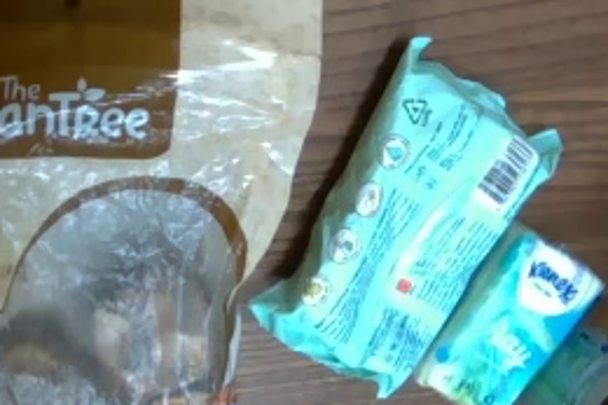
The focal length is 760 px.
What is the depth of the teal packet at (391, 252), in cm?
29.1
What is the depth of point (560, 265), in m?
0.301
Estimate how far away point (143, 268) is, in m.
0.262
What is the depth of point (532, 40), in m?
0.299
